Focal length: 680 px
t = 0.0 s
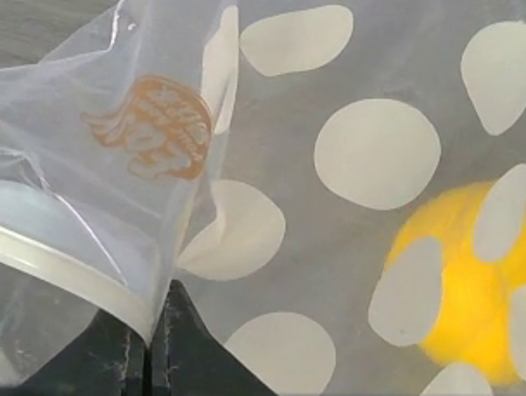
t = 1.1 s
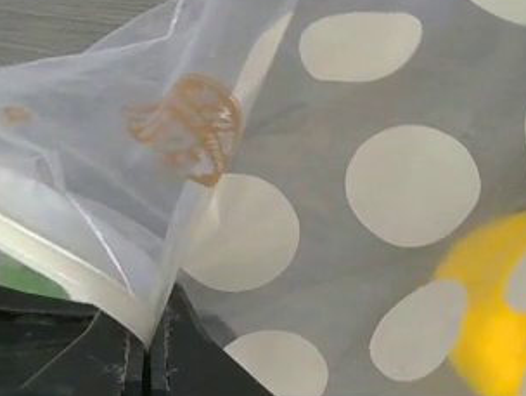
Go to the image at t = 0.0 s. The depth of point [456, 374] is 268 millimeters.
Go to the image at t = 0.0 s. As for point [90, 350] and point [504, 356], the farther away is point [504, 356].
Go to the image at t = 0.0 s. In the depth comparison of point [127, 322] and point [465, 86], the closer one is point [127, 322].
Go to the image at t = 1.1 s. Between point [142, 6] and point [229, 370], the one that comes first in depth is point [229, 370].
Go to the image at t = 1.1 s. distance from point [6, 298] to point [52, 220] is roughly 64 millimeters
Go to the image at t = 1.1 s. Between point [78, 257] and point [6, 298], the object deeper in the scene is point [6, 298].
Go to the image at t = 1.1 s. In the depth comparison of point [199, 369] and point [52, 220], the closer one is point [199, 369].
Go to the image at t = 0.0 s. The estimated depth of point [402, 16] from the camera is 337 millimeters.
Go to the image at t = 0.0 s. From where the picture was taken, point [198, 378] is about 87 millimeters away.
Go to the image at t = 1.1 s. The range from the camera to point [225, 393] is 83 millimeters.
